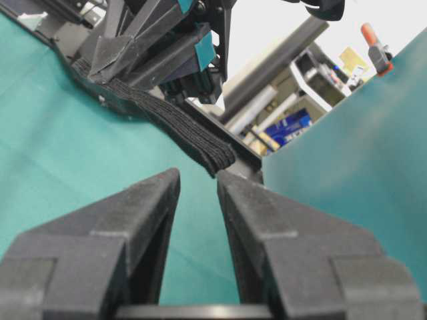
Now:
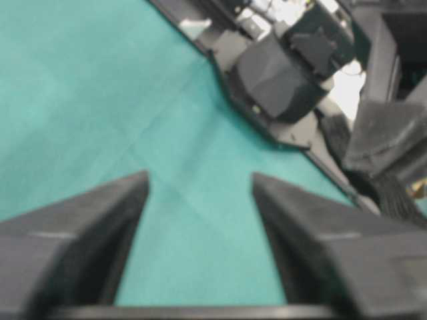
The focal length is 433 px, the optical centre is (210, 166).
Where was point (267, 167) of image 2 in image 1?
[118, 135]
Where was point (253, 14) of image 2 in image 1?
[94, 6]
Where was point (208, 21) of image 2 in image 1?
[45, 13]
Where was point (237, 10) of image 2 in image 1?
[78, 4]
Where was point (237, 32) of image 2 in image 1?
[80, 24]
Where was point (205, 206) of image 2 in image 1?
[56, 166]
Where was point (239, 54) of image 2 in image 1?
[82, 41]
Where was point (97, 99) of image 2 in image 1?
out of view
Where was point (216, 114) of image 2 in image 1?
[62, 93]
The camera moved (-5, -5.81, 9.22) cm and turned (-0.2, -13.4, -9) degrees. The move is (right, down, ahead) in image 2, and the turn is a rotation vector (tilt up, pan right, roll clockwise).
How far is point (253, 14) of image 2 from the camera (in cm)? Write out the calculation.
Same point in image 1: (94, 6)
Lens distortion: small
With the camera's turn undone = (94, 6) rotated by (0.2, 13.4, 9) degrees = (223, 1)
Shift in x = 223 − 253 = -30 px
Pixels from centre = 223 − 210 = 13 px
Depth = (focal length × move right − pixels from centre × move ahead) / shift = (433 × (-5) − 13 × 9.22) / (-30) = (-2165 − 119.86) / (-30) = -2284.86 / (-30) = 76.2 cm
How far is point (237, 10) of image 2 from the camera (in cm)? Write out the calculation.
Same point in image 1: (78, 4)
Lens distortion: small
With the camera's turn undone = (78, 4) rotated by (0.2, 13.4, 9) degrees = (208, -2)
Shift in x = 208 − 237 = -29 px
Pixels from centre = 208 − 210 = -2 px
Depth = (focal length × move right − pixels from centre × move ahead) / shift = (433 × (-5) − (-2) × 9.22) / (-29) = (-2165 − (-18.44)) / (-29) = -2146.56 / (-29) = 74.0 cm
